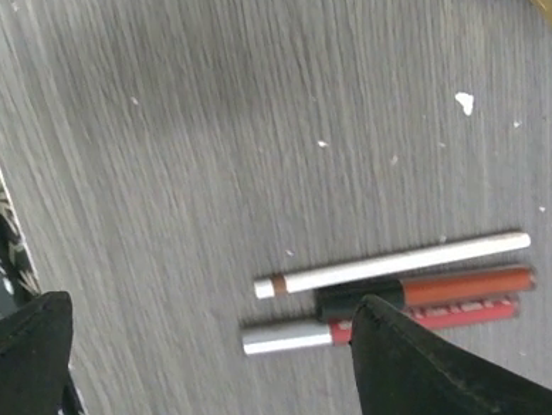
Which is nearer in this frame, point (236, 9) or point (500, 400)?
point (500, 400)

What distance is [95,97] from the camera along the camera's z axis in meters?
0.228

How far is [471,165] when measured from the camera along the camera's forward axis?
27.6 centimetres

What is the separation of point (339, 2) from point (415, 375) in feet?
0.565

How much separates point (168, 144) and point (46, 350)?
13.1cm

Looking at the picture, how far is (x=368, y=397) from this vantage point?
0.133 meters

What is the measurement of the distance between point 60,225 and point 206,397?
109mm

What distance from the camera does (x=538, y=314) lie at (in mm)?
314

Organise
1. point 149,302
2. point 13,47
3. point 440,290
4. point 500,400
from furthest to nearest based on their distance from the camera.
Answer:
1. point 440,290
2. point 149,302
3. point 13,47
4. point 500,400

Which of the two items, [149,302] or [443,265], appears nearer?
[149,302]

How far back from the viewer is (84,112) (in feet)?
0.752

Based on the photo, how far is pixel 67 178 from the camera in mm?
236

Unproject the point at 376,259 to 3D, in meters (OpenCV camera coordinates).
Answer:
(0.044, 0.023, 0.279)

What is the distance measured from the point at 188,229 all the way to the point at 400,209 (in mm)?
94

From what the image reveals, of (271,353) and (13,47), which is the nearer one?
(13,47)

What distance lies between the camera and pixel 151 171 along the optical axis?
243 millimetres

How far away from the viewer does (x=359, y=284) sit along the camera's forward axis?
0.920ft

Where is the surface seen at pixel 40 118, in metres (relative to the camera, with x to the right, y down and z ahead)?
(-0.089, -0.034, 0.226)

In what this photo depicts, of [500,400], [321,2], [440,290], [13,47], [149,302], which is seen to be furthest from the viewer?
[440,290]

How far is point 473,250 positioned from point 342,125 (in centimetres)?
8.7

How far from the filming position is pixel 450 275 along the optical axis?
0.290 meters

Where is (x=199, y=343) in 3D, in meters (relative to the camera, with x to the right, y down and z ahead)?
(-0.035, 0.062, 0.275)

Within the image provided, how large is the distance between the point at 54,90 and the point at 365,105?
12.2 cm
